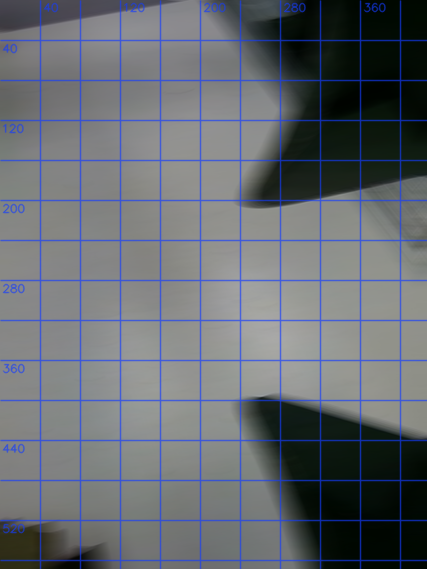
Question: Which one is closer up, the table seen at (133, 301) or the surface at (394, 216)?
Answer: table seen at (133, 301)

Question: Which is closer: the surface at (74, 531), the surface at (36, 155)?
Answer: surface at (74, 531)

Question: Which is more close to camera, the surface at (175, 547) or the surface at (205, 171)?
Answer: surface at (175, 547)

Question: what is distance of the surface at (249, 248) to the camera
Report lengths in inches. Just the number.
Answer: 16.5

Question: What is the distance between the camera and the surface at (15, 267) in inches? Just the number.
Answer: 15.7

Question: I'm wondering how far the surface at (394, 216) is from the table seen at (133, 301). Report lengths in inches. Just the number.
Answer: 13.6

